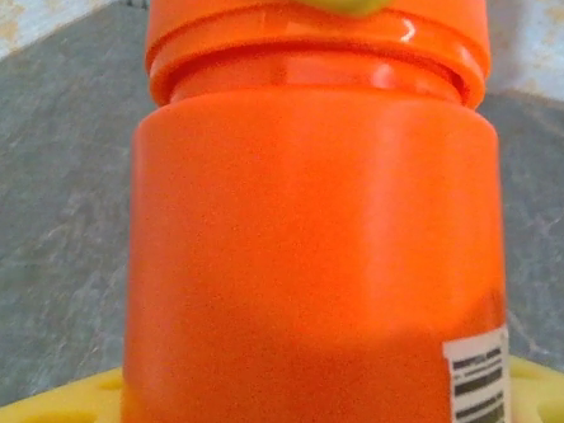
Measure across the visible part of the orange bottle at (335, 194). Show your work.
Real span ≈ 4.5 cm
Edge pixels: (132, 194), (499, 194)
Span in the image = 499 - 132 = 367 px
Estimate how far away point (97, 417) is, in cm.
6.6
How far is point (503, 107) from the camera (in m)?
0.559
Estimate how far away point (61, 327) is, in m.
0.303
